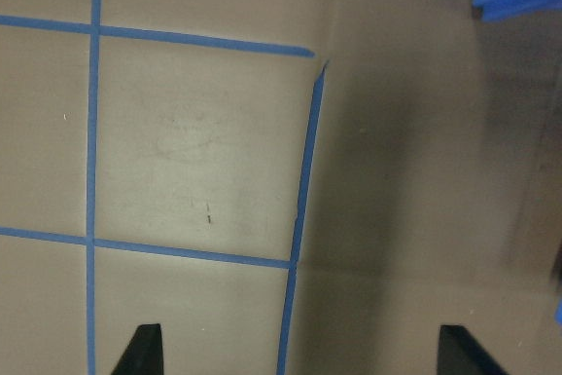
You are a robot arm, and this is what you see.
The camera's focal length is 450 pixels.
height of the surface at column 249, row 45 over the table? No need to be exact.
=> 0.00 m
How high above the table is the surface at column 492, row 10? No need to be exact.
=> 0.02 m
